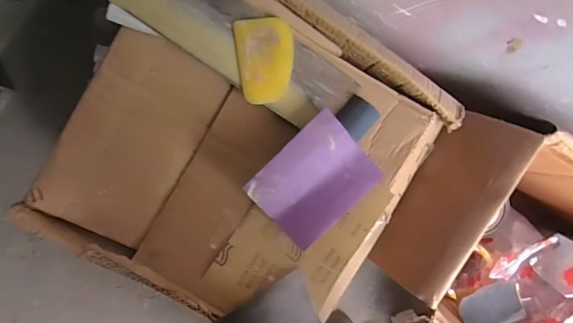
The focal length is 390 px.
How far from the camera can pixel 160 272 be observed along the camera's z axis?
18.71 inches

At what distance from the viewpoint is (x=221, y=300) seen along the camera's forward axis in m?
0.48

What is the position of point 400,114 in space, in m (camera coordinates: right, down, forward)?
(0.144, -0.059, 0.491)

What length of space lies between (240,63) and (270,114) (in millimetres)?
73

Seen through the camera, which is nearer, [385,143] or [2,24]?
[385,143]

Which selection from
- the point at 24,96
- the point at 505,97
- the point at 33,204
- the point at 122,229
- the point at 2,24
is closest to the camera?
the point at 33,204

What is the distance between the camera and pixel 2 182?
78.1 cm

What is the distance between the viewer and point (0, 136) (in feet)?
2.53

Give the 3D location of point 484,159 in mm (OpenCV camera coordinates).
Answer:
(244, -3, 479)

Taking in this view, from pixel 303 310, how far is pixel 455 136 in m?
0.30

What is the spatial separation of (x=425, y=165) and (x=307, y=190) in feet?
0.57

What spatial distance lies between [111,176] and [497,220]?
0.66 metres

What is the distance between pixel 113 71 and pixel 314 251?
325 millimetres

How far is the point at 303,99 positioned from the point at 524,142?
26.5 centimetres

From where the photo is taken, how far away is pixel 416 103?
1.595 feet

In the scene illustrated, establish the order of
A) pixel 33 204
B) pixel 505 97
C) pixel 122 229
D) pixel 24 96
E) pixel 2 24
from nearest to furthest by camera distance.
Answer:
1. pixel 33 204
2. pixel 122 229
3. pixel 505 97
4. pixel 2 24
5. pixel 24 96

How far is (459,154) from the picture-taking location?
502 mm

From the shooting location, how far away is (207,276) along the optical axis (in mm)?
483

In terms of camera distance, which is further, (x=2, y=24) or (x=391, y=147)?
(x=2, y=24)

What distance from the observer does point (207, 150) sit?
50.1 cm

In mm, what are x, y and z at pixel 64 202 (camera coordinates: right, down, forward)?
(-266, 49, 464)

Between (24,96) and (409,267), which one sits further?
(24,96)

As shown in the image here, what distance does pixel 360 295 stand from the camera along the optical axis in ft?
2.74
